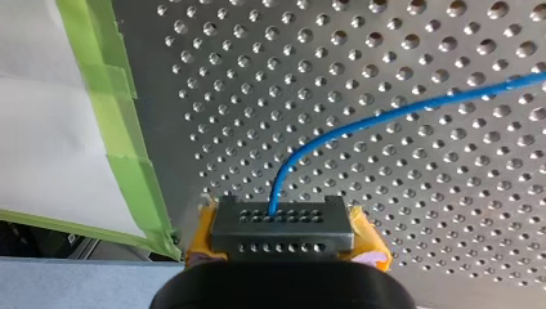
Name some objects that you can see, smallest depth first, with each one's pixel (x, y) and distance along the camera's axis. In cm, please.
1. green tape: [98, 48]; 27.8 cm
2. white sheet: [53, 157]; 37.9 cm
3. green tape: [35, 220]; 48.2 cm

